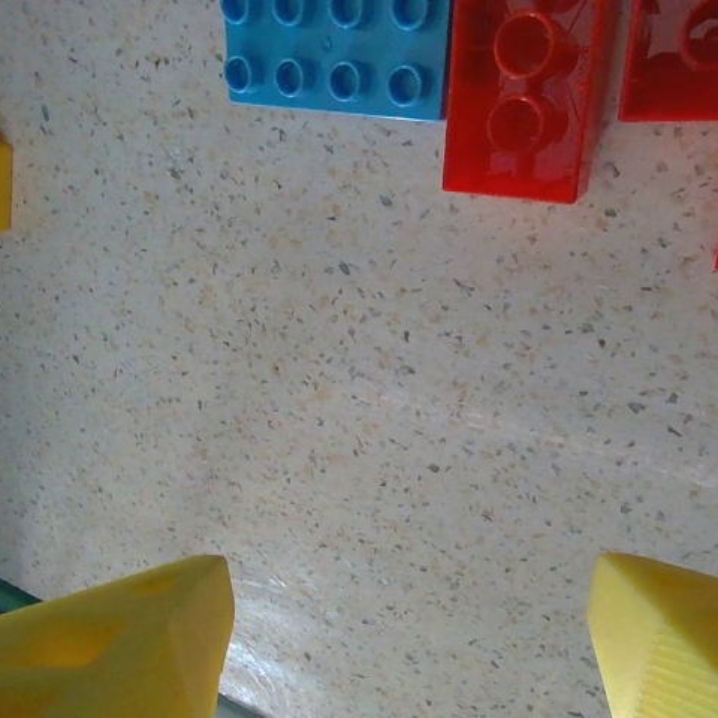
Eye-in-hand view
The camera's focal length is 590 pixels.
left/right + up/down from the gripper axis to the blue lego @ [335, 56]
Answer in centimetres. Left by 1.8 centimetres, then up by 7.7 centimetres
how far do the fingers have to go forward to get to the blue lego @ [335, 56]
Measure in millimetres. Roughly 95 millimetres
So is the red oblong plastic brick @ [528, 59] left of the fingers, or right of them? Right
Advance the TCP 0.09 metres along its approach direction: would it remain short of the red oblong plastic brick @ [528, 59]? No
